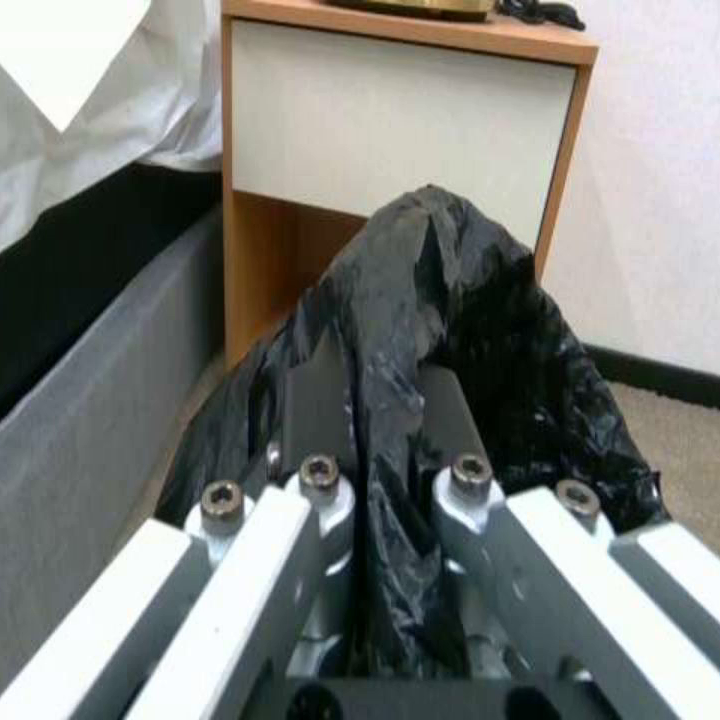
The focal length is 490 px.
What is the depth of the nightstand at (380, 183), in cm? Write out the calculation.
Real span ~ 40.0 cm
Edge pixels: (223, 183), (563, 183)
Apparent span = 563 - 223 = 340 px
Distance from the camera = focal length * real span / apparent span = 490 * 40.0 / 340 = 57.6 cm
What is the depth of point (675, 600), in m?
0.07
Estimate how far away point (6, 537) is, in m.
0.41
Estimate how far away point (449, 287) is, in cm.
13.7
